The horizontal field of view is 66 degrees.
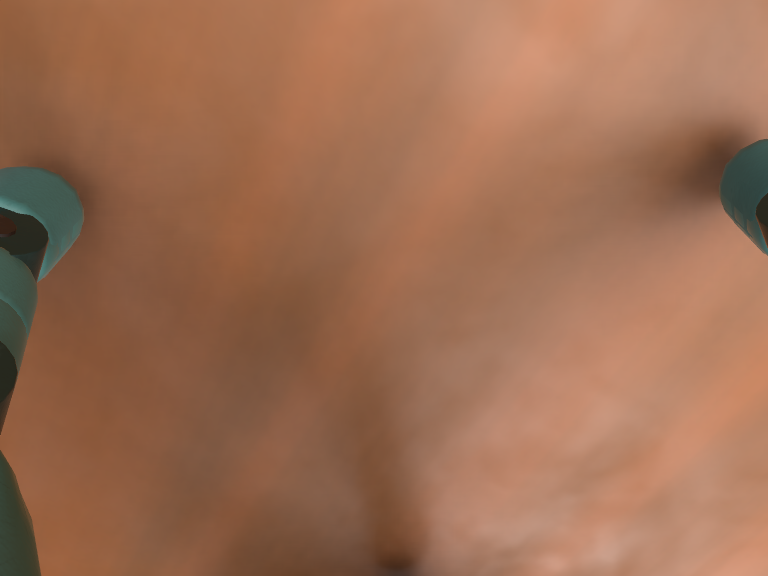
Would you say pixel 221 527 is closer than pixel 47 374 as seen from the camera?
No

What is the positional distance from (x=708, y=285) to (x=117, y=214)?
140mm

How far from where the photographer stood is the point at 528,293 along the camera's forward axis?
0.143m

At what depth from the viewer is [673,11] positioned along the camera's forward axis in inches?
4.54

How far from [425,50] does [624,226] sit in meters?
0.060

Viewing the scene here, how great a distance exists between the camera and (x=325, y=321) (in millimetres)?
147

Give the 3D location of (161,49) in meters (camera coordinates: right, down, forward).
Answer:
(-0.045, -0.048, 0.119)

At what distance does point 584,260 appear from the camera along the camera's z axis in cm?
13.9

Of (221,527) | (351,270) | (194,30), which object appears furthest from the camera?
(221,527)

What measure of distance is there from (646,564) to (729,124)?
0.136 meters

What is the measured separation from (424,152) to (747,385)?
0.106 metres

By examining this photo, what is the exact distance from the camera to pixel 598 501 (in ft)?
0.569

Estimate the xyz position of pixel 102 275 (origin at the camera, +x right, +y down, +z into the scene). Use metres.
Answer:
(-0.068, -0.003, 0.142)

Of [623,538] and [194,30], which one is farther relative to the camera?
[623,538]

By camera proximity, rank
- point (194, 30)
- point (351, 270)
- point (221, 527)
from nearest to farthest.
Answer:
point (194, 30), point (351, 270), point (221, 527)

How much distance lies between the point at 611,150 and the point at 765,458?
10.4cm

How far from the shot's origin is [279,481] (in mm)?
171

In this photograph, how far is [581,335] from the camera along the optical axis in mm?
148

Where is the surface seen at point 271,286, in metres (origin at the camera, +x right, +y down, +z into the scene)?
(-0.027, 0.000, 0.143)

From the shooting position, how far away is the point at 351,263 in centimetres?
14.0

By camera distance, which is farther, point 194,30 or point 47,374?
point 47,374

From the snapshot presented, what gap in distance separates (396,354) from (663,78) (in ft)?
0.282

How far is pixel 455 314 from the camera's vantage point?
0.146m
